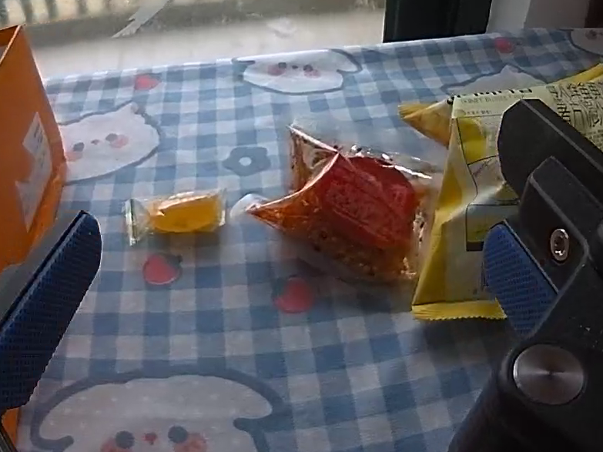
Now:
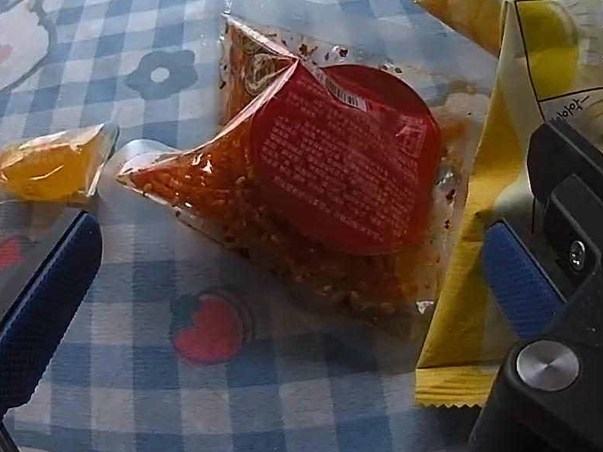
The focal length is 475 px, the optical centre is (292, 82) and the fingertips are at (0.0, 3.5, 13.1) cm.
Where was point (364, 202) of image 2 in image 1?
[378, 223]
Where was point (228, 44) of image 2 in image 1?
[292, 143]
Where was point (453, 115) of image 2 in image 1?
[422, 184]
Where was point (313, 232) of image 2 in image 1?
[353, 237]
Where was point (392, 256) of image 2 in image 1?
[393, 250]
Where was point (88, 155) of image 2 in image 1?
[215, 204]
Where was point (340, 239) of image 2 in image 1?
[367, 240]
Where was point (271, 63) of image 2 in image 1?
[322, 154]
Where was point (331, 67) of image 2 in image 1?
[353, 157]
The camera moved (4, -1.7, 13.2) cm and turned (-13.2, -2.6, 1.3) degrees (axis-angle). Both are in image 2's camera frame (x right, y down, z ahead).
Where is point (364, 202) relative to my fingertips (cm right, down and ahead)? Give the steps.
Same point in image 1: (378, 223)
Lens distortion: too large to triangulate
Depth by eye ≈ 13.5 cm
Right of the camera = (x − centre x) × depth / focal length = (364 − 292) × 13.5 / 475 = 2.0 cm
Down from the camera = (y − centre y) × depth / focal length = (202 − 82) × 13.5 / 475 = 3.4 cm
From the fingertips = (right, down, depth) − fingertips = (2.0, 3.4, 13.5) − (0.0, 3.5, 13.1) = (2.0, -0.1, 0.4) cm
Between the fingers? maybe
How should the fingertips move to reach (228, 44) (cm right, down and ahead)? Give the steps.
Same point in image 1: (292, 143)
Lens distortion: small
With the camera's turn undone = (292, 143) rotated by (13.2, 2.6, -1.3) degrees = (314, 33)
Shift in x = 314 − 228 = 86 px
Pixels from centre = 314 − 292 = 22 px
Depth = (focal length × move right − pixels from centre × move ahead) / shift = (475 × 4 − 22 × 13.2) / 86 = (1900 − 290.4) / 86 = 1609.6 / 86 = 18.7 cm
Right of the camera = (x − centre x) × depth / focal length = (228 − 292) × 18.7 / 475 = -2.5 cm
Down from the camera = (y − centre y) × depth / focal length = (44 − 82) × 18.7 / 475 = -1.5 cm
From the fingertips = (right, down, depth) − fingertips = (-2.5, -1.5, 18.7) − (0.0, 3.5, 13.1) = (-2.5, -5.0, 5.6) cm
Between the fingers? no
